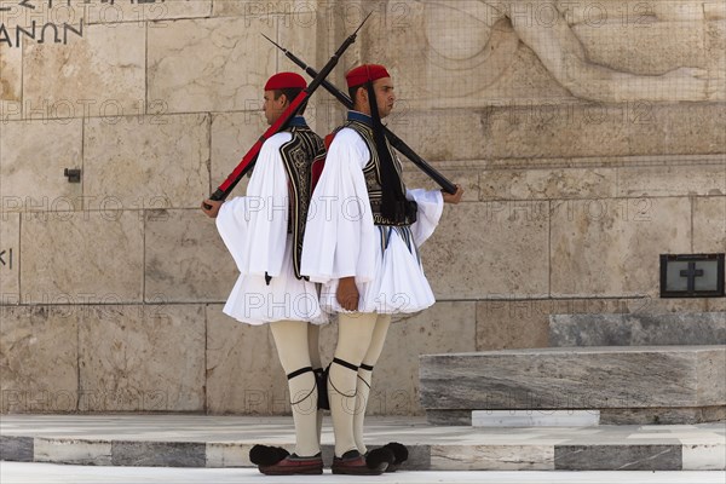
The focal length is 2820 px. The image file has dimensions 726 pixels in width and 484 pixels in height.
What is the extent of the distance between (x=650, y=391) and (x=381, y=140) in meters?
2.89

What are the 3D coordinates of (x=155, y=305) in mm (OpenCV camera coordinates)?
(-1390, 425, 18905)

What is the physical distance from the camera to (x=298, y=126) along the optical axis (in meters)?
13.2

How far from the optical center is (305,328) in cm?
1289

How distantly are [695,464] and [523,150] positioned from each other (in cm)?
600

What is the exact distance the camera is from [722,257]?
17.9m

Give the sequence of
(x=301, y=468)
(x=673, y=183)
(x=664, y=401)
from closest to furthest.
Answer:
(x=301, y=468) < (x=664, y=401) < (x=673, y=183)

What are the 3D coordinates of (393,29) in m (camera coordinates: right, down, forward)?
(0.21, -1.43, 18.97)

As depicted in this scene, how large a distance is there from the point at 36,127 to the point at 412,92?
2.66 m

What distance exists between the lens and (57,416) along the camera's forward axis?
61.1 feet

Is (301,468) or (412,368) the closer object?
(301,468)

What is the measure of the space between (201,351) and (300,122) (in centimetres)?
566

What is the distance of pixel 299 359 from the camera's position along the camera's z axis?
12884 mm

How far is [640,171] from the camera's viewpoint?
18267mm

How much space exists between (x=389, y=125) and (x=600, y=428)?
4.54 m

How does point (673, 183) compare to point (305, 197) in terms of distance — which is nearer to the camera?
point (305, 197)

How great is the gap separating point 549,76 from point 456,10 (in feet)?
2.61

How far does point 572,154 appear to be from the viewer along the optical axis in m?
18.5

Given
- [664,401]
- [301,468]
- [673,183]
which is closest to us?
[301,468]

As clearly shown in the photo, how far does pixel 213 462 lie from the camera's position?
13.9m

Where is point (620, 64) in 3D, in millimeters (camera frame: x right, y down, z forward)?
(1681, -1159, 18458)

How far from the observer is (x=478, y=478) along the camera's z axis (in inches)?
489
